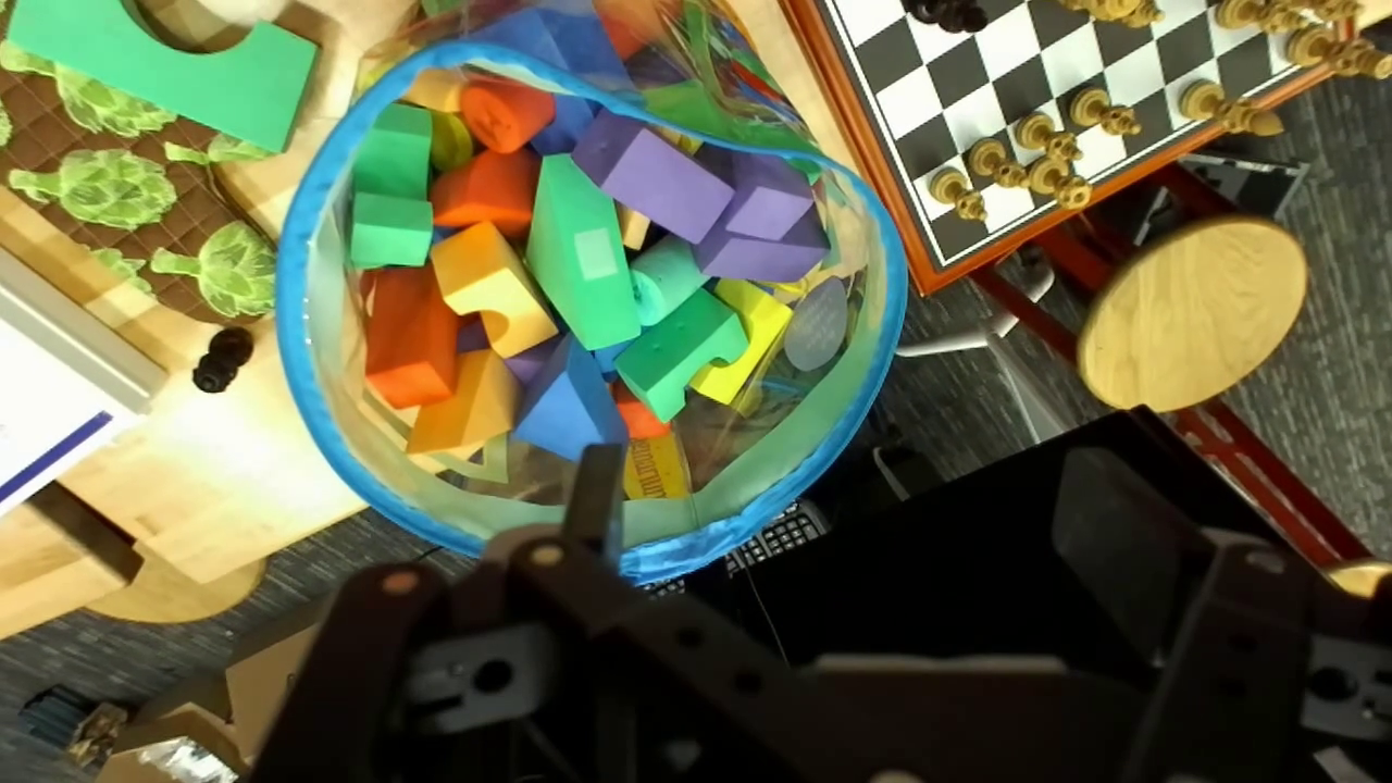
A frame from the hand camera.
Rotate the picture so its right edge becomes the top. Is the long green block located at (x=698, y=338) now below or above the yellow block located at (x=481, y=273)? Answer in JSON.
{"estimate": "above"}
Rejecting the object shown higher in the frame, which of the purple block located at (x=639, y=170) or the long green block located at (x=698, y=338) would be chosen? Answer in JSON.
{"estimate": "the long green block"}
Where, right or left, would the orange block located at (x=485, y=191) be in a left-right mirrored copy of the picture? Answer in JSON.
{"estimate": "right"}
Turning the picture a quarter turn clockwise, is the yellow block located at (x=481, y=273) then below or above the long green block located at (x=698, y=338)? Answer in JSON.
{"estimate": "above"}
